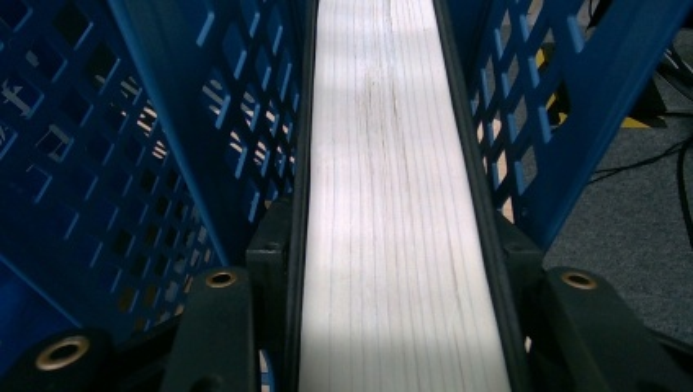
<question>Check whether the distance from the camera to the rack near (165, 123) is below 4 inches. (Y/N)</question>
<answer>Y</answer>
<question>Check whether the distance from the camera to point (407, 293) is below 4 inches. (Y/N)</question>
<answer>Y</answer>
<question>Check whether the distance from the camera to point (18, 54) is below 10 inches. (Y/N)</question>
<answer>Y</answer>
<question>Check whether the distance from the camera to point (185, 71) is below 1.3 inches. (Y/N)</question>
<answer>N</answer>
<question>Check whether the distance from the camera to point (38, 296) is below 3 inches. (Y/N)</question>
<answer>N</answer>
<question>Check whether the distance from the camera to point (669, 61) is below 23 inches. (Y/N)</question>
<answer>N</answer>
